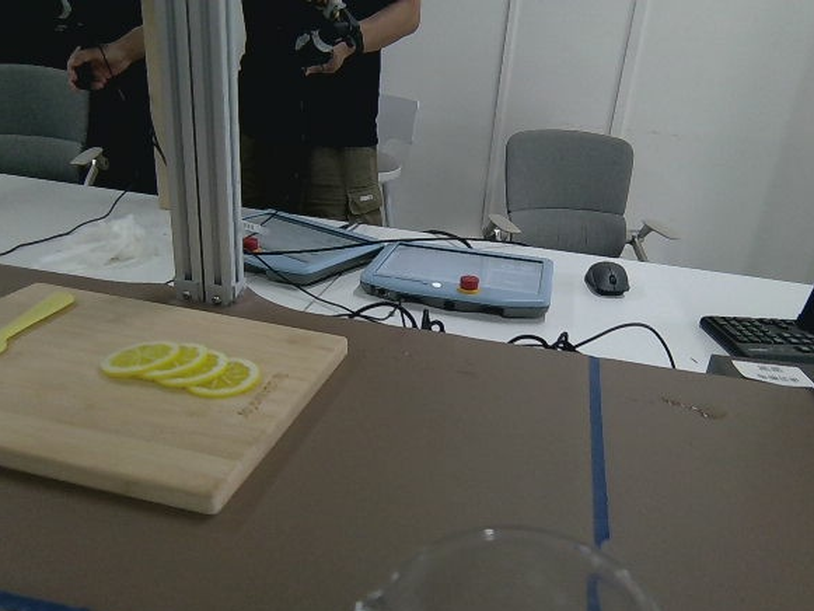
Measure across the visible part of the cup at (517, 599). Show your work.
Real size ≈ 16.3 cm
Edge pixels: (362, 599), (652, 599)
Size in the image = 652 - 362 = 290 px
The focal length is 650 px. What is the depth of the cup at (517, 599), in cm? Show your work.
Distance from the camera = focal length · real size / size in the image = 650 · 16.3 / 290 = 36.5 cm
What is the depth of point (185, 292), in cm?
66.1
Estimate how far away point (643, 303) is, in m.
1.084
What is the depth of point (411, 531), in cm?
40.5
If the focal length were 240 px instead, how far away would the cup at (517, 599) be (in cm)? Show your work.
Distance from the camera = focal length · real size / size in the image = 240 · 16.3 / 290 = 13.5 cm
